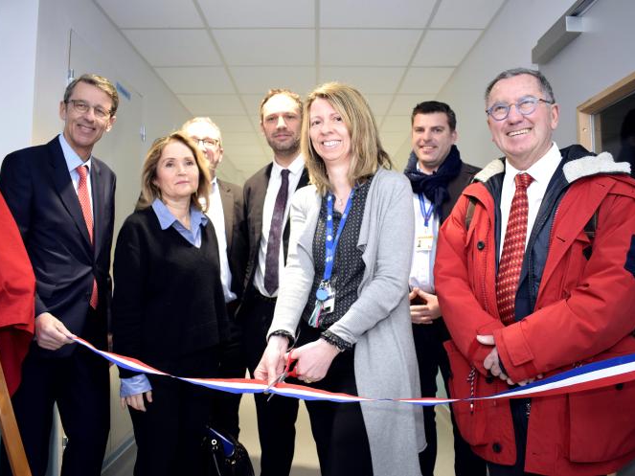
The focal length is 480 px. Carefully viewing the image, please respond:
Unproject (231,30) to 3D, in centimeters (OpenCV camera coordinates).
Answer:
(-70, -169, 386)

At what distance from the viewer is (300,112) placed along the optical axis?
2534 millimetres

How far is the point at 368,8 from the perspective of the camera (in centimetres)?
351

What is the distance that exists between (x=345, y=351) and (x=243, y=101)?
185 inches

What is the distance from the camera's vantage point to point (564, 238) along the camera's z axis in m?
1.36

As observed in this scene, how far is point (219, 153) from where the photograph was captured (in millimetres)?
2769

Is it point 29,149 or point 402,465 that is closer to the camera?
point 402,465

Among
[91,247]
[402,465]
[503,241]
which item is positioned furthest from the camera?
[91,247]

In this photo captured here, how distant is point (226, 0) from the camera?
3.42 metres

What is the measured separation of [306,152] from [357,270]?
0.48m

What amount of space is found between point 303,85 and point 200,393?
393 cm

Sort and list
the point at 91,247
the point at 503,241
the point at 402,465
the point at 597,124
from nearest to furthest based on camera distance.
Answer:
1. the point at 402,465
2. the point at 503,241
3. the point at 91,247
4. the point at 597,124

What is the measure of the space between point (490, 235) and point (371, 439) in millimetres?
746

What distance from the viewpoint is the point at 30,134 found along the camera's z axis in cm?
261

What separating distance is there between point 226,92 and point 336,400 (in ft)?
15.1

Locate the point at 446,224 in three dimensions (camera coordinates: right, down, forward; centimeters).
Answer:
(47, -5, 174)

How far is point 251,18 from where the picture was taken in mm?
3679

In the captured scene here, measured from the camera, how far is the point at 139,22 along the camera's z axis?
12.3 feet

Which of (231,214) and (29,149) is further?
(231,214)

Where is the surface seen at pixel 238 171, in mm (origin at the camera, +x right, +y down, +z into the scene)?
(-1642, -1382, 9948)

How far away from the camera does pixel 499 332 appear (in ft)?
4.43

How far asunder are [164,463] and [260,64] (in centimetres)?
371

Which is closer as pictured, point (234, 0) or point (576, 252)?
point (576, 252)
